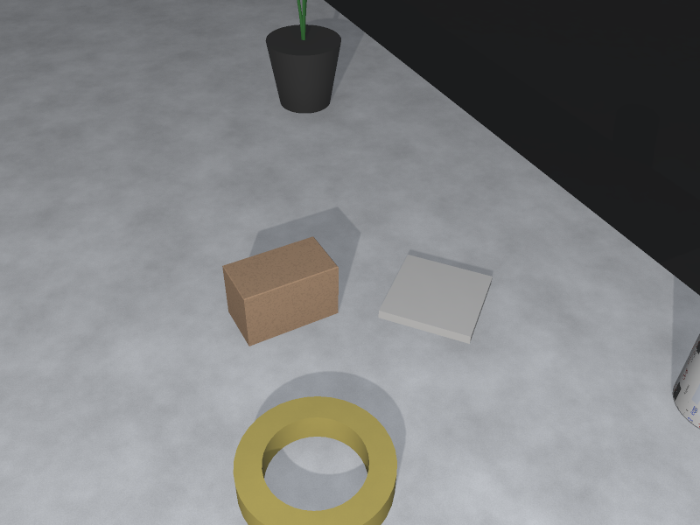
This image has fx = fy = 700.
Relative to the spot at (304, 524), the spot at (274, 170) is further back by 14.2 inches.
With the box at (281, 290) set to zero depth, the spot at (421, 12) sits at 96.7 inches.
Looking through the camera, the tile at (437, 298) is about 25.4 inches away.
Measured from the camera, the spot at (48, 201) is 30.1 inches away.
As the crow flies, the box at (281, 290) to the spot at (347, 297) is 3.6 inches.
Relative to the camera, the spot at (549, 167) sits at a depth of 83.6 inches.
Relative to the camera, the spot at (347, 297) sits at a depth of 25.9 inches.
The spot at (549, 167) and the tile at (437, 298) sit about 63.0 inches from each other.
